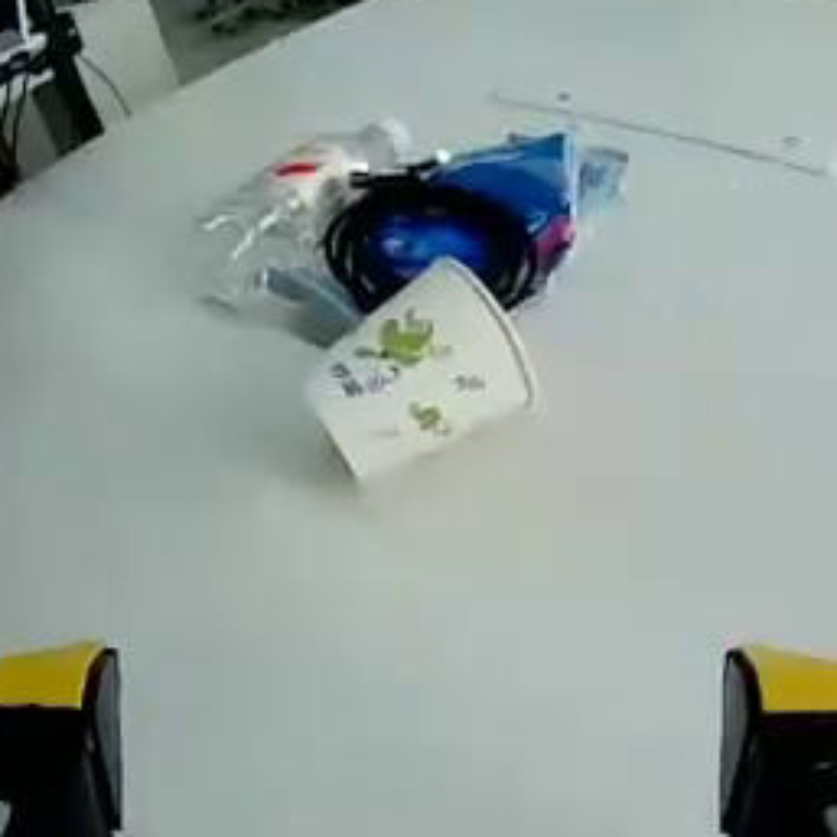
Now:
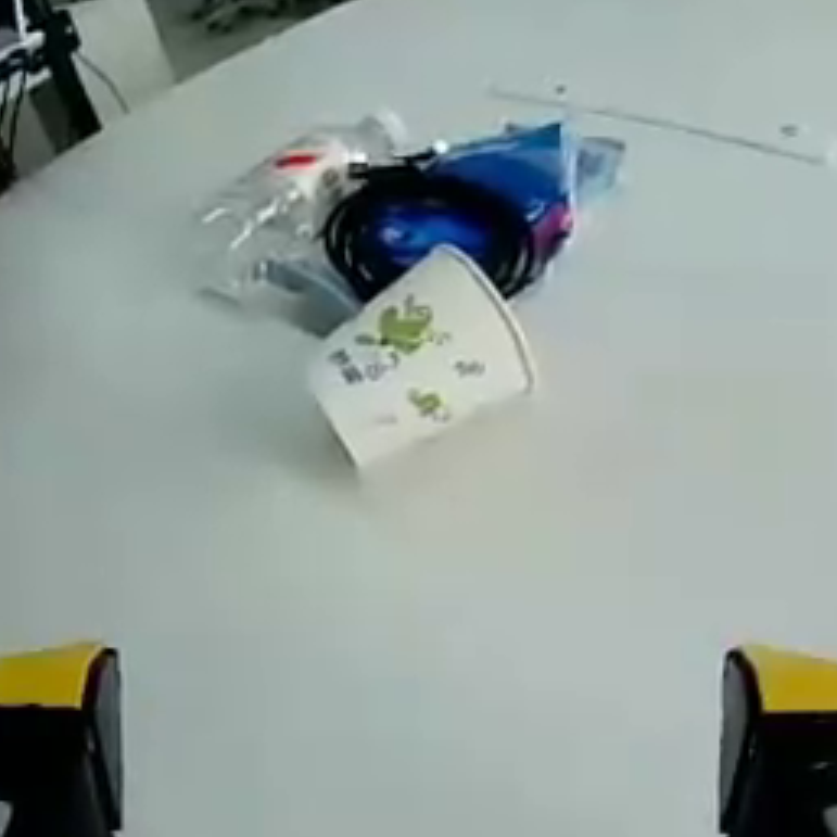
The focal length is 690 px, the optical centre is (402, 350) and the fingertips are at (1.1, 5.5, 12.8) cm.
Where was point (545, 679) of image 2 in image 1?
[543, 691]
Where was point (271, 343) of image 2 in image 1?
[273, 351]
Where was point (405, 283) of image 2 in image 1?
[405, 296]
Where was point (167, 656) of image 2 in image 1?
[167, 659]
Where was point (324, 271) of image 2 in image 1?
[325, 281]
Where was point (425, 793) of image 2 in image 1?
[427, 805]
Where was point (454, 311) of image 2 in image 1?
[455, 324]
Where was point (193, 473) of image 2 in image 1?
[195, 483]
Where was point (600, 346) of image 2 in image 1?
[601, 356]
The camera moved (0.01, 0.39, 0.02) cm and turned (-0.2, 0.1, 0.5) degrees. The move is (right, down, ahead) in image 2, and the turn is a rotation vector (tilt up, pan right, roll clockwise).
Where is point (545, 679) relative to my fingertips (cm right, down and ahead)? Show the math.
Match in image 1: (543, 691)
Lens distortion: too large to triangulate
Depth ≈ 20.7 cm
Right of the camera ≈ 4.7 cm
Down from the camera ≈ 10.9 cm
Offset = (right, down, depth) - fingertips = (4.7, 10.9, 20.7) - (1.1, 5.5, 12.8) = (3.6, 5.4, 7.9) cm
Is that point where the fingertips would close? no
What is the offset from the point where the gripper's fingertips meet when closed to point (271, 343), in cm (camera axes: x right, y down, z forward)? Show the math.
Match in image 1: (273, 351)
Lens distortion: small
With the camera's turn undone = (273, 351) rotated by (0.2, -0.1, -0.5) degrees = (272, 350)
Parallax in y = 350 - 343 = 7 px, too small to triangulate
Depth ≈ 37.1 cm
Right of the camera = (x - centre x) × depth / focal length = (271 - 402) × 37.1 / 690 = -7.0 cm
Down from the camera = (y - centre y) × depth / focal length = (343 - 350) × 37.1 / 690 = -0.4 cm
Offset = (right, down, depth) - fingertips = (-7.0, -0.4, 37.1) - (1.1, 5.5, 12.8) = (-8.1, -5.9, 24.3) cm
Is that point where the fingertips would close? no
